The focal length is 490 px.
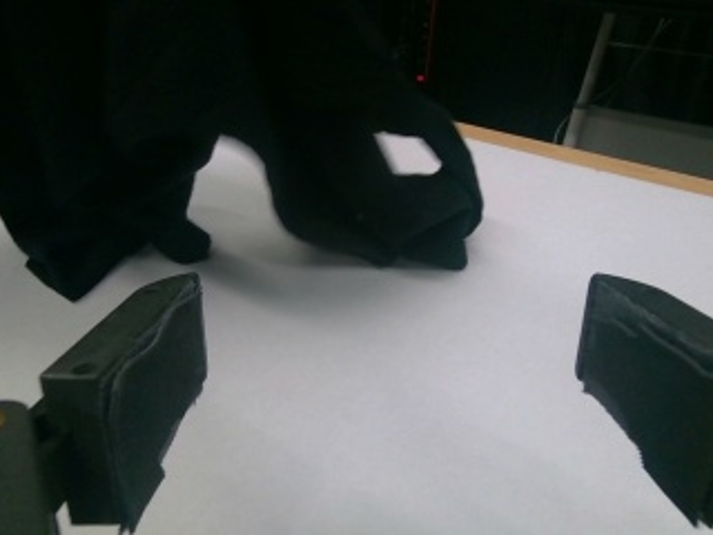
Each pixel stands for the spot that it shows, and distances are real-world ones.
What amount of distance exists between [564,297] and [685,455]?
0.19 meters

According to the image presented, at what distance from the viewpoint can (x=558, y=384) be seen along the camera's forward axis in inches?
7.88

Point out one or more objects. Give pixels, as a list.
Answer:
- cloth (215, 114)

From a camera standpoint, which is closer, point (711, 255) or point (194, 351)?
point (194, 351)

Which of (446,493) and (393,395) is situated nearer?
(446,493)

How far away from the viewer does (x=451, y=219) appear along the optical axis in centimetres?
26.3

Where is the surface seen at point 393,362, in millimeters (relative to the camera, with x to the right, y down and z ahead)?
(16, 40, 207)

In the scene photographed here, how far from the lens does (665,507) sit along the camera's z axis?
157 mm

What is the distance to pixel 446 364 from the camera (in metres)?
0.21

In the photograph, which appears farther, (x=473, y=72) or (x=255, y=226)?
(x=473, y=72)

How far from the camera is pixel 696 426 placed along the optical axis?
2.76 inches

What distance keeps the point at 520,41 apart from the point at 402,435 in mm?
1865

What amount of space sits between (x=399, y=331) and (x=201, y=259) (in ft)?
0.38

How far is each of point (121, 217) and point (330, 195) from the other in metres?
0.10

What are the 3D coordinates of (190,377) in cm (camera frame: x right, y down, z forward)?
(-3.1, 2.1, 9.1)

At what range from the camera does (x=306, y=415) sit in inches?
7.11

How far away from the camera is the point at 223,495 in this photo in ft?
0.50

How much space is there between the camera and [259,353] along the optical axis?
207mm
